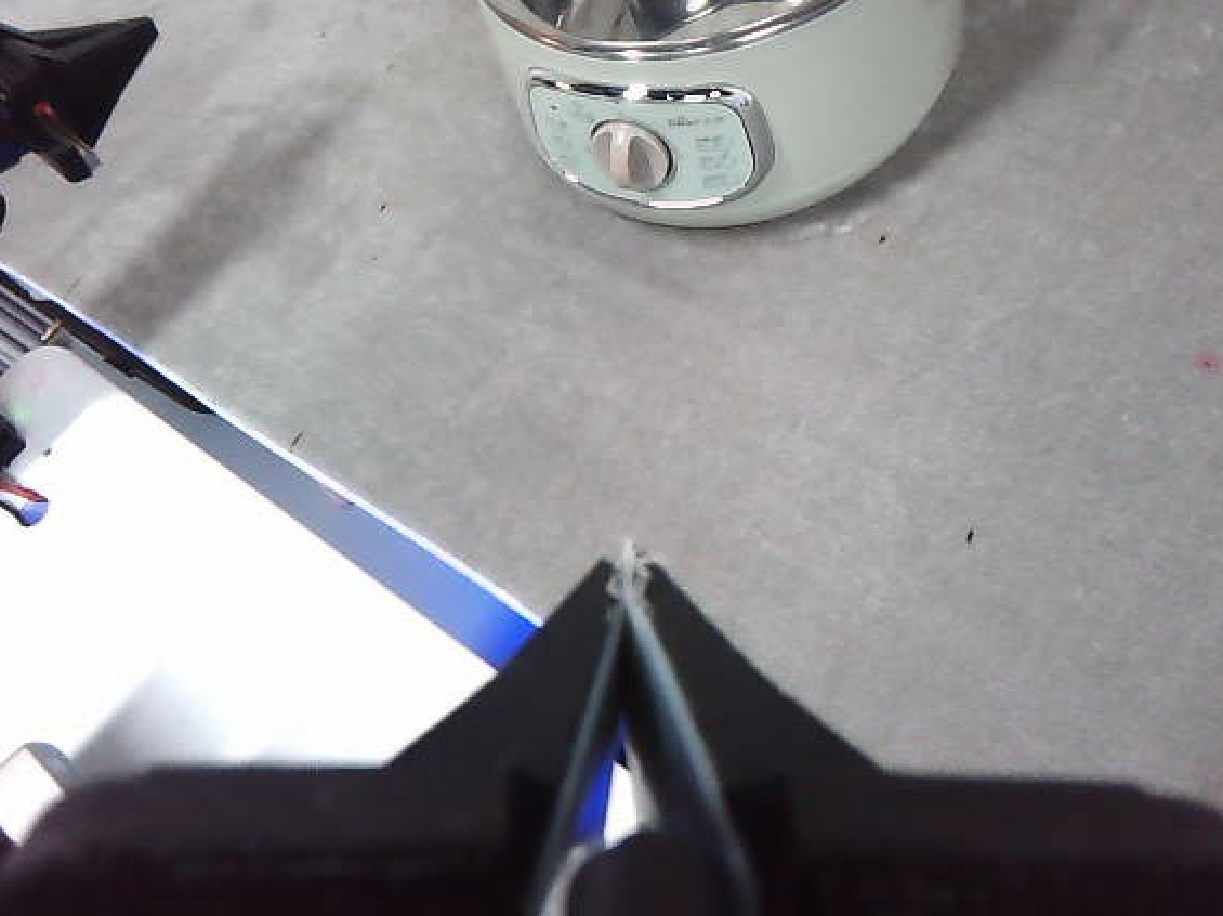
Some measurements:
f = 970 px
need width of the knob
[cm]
3.9 cm
